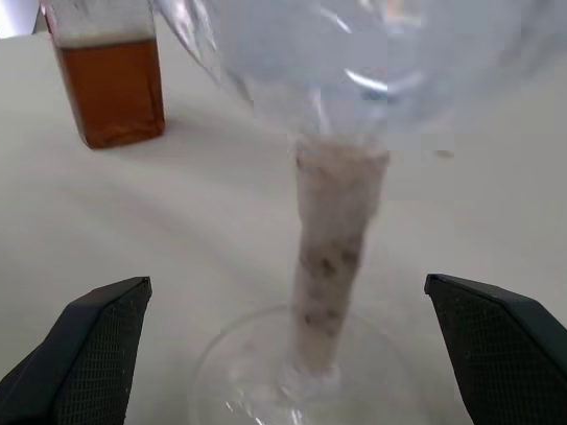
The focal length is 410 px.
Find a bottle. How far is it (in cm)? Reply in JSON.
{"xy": [103, 39], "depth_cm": 24.0}
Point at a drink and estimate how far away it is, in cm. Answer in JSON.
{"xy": [113, 78], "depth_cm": 25.0}
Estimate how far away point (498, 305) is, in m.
0.074
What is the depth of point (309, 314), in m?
0.114
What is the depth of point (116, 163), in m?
0.256
